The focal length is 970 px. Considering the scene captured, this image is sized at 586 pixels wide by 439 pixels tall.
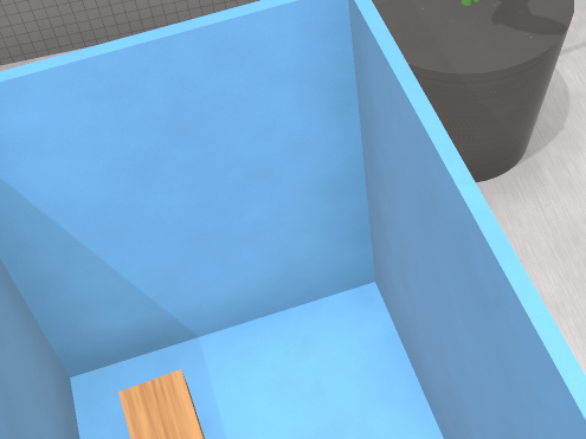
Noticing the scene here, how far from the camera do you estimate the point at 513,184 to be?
62.5 centimetres

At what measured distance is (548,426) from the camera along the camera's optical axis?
0.314 meters

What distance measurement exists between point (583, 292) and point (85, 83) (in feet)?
1.035

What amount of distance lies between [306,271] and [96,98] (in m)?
0.181

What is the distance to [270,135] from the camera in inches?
18.43

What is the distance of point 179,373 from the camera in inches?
21.11

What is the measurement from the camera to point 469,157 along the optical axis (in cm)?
60.4

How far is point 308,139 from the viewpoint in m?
0.477

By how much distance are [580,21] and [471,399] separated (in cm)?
39.9

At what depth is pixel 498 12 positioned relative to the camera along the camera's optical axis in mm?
562

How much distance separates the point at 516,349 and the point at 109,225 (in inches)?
9.16

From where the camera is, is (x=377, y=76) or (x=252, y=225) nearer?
(x=377, y=76)

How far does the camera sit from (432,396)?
50.7 cm

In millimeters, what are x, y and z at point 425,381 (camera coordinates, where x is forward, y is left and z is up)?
(514, -70, -86)

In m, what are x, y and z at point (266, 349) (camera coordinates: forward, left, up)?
(0.561, 0.015, -0.075)

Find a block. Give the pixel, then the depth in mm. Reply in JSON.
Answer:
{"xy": [165, 428], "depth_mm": 515}
